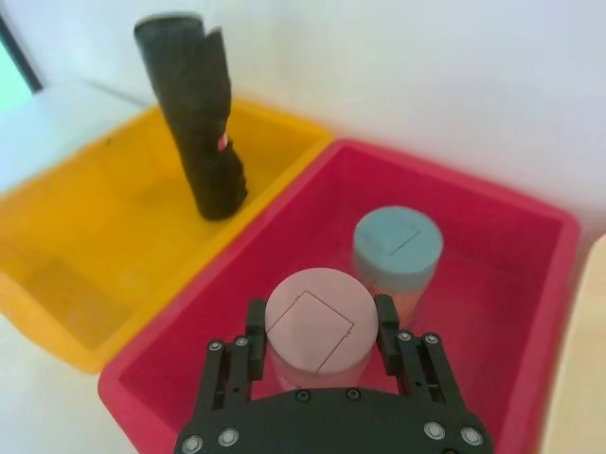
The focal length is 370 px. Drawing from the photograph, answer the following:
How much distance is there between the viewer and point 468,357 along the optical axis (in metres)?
0.27

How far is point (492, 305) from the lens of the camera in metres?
0.30

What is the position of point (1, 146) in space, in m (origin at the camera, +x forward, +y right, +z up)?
(0.481, -0.396, 0.106)

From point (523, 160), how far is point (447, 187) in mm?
62

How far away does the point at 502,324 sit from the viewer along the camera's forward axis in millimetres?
283

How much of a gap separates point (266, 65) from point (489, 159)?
0.737 ft

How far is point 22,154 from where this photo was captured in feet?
1.53

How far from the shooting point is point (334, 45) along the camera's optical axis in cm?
31.1

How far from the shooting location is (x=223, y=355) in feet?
0.48

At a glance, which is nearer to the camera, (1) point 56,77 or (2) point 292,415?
(2) point 292,415

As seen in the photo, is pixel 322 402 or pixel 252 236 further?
pixel 252 236

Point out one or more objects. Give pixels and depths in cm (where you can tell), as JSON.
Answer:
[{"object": "pink-topped jar", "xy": [318, 326], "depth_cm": 16.0}, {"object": "grey-topped jar", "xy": [398, 242]}]

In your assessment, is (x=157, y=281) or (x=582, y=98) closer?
(x=582, y=98)

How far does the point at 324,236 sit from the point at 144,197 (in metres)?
0.20

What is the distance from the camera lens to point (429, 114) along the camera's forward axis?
303mm

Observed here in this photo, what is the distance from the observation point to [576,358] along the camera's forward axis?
23.7cm

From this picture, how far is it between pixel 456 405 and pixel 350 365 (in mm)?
43

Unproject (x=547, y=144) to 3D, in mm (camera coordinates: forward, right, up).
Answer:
(271, 179, 61)
